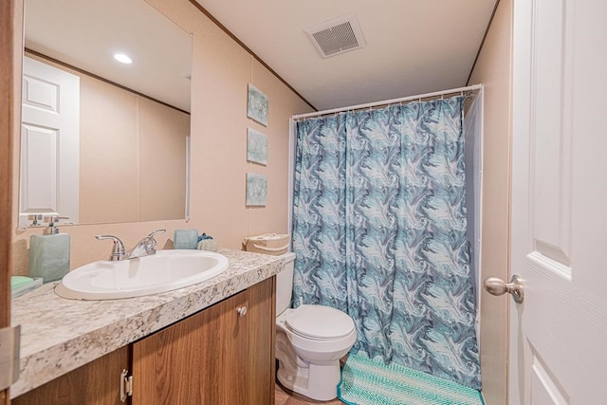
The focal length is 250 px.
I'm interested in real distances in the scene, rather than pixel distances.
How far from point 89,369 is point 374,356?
74.1 inches

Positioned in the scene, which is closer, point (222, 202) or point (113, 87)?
point (113, 87)

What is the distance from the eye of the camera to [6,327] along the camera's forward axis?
265 millimetres

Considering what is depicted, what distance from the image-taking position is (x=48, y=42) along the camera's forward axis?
2.77 feet

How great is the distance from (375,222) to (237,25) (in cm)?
162

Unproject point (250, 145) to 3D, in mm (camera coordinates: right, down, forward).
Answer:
(-368, -398, 1730)

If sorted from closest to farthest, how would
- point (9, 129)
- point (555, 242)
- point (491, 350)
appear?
1. point (9, 129)
2. point (555, 242)
3. point (491, 350)

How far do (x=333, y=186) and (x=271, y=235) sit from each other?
26.7 inches

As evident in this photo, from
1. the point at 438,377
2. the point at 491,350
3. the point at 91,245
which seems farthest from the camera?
the point at 438,377

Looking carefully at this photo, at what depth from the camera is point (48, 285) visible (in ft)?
2.45

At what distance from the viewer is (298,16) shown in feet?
4.69

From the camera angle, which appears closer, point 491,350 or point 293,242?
point 491,350

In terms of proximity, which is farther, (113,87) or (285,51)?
(285,51)

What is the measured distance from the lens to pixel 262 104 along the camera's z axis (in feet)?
6.06

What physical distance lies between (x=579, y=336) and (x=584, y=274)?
0.33ft

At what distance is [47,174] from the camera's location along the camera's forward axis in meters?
0.84

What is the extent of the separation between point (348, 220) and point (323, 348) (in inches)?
37.0

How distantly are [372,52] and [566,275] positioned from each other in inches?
68.7

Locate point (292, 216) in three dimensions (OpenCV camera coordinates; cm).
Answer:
(-10, 13, 227)

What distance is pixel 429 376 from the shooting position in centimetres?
171

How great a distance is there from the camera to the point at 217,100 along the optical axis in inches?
57.8

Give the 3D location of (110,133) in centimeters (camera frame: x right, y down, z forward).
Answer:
(-78, -28, 100)

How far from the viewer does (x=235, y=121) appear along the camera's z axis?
161 centimetres
